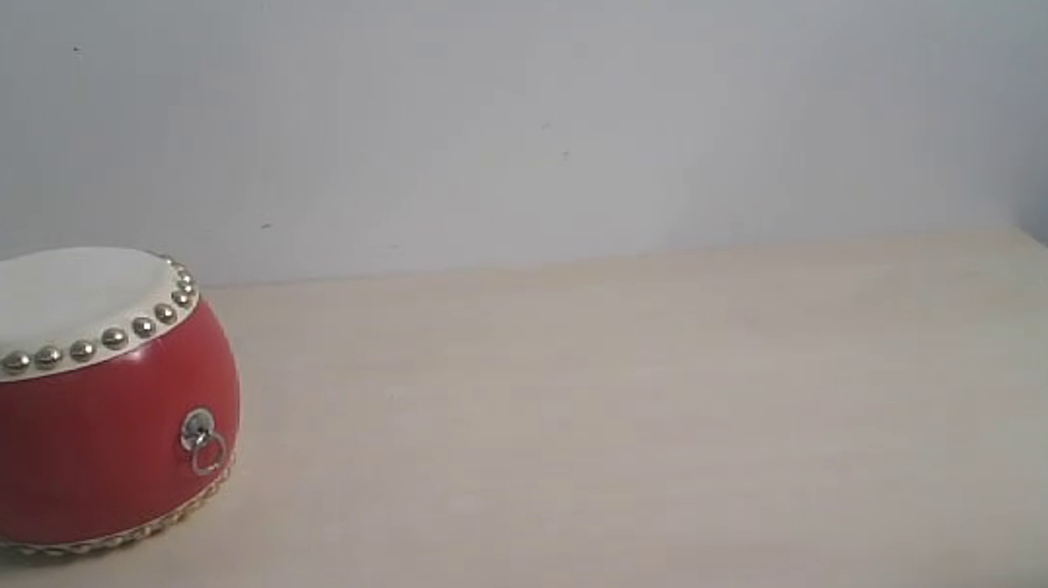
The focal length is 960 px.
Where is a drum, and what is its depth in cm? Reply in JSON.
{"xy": [73, 398], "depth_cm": 37.8}
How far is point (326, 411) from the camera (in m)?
0.510
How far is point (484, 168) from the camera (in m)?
0.646
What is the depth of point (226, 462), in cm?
45.8
